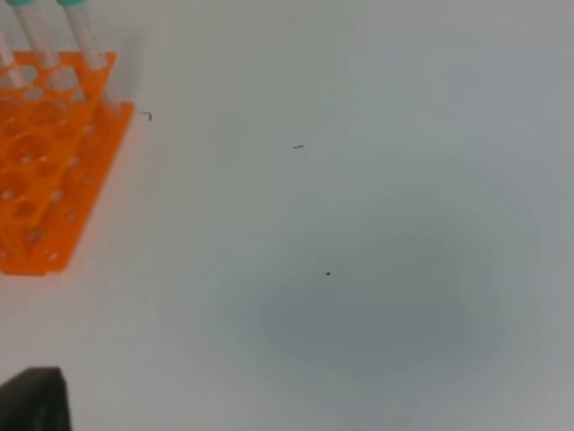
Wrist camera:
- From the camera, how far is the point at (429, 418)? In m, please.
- About 0.399 m from the camera.
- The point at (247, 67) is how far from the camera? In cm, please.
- Roughly 64.5 cm from the viewpoint.
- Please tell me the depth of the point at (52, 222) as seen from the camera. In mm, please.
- The depth is 502 mm.
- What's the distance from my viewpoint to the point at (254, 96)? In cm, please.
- 61.5 cm from the camera.
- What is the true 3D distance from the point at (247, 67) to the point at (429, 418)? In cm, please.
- 36.3 cm or so.
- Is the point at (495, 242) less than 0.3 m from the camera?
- No
